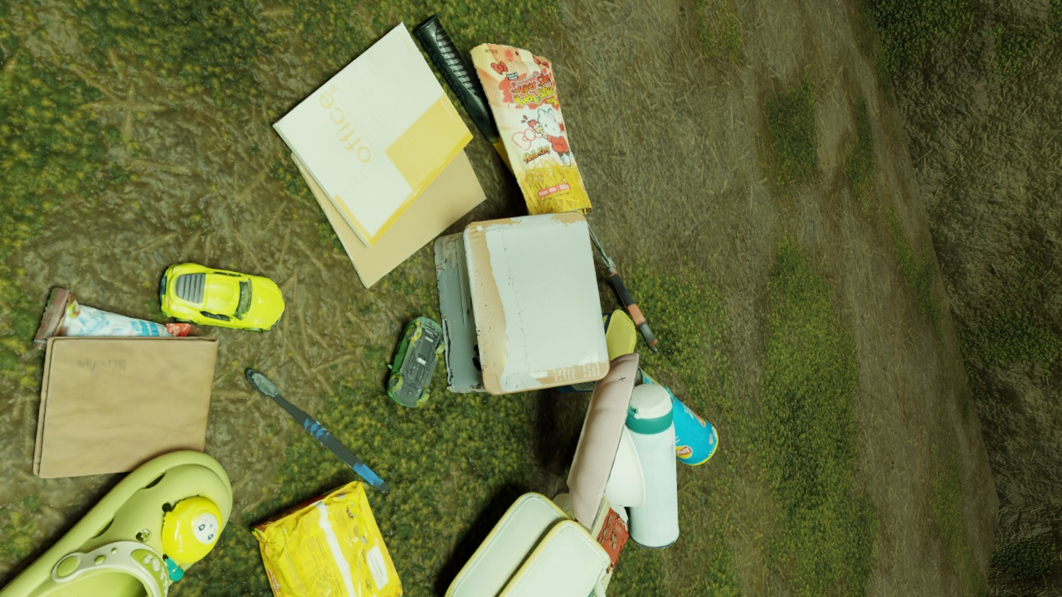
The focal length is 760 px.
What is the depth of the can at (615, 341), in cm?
94.7
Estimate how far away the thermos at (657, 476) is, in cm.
98.5
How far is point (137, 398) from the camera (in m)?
0.54
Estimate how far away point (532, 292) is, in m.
0.73
